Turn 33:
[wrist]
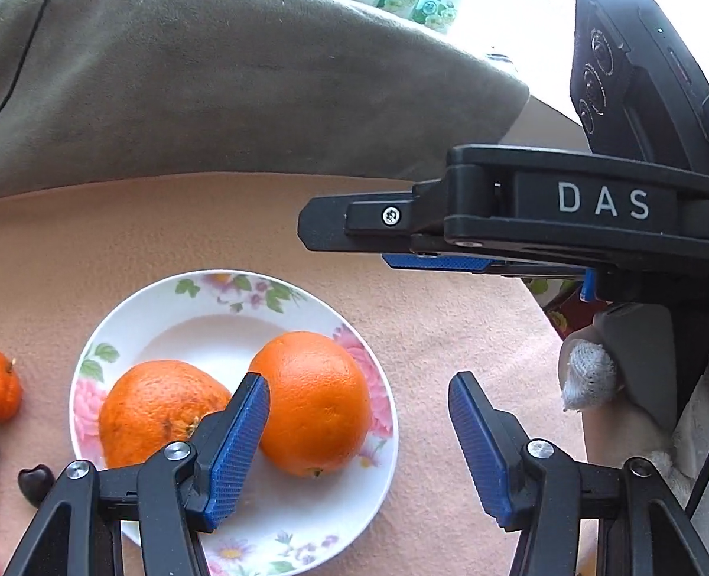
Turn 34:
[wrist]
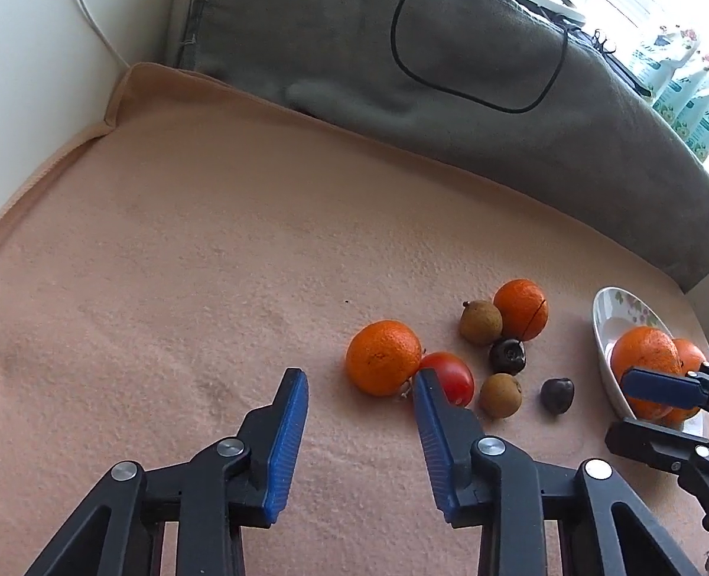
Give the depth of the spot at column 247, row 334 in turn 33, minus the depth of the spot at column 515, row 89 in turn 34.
-4.6 centimeters
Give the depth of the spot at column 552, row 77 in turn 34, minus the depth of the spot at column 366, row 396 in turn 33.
6.7 centimeters
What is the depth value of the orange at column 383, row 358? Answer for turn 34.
15.8 centimeters
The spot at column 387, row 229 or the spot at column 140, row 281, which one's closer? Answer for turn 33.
The spot at column 387, row 229
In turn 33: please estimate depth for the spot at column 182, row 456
7.3 centimeters
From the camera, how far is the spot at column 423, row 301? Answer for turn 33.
31.8 centimeters
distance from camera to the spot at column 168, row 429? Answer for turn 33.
12.2 centimeters
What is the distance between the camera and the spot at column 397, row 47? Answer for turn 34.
25.4 centimeters
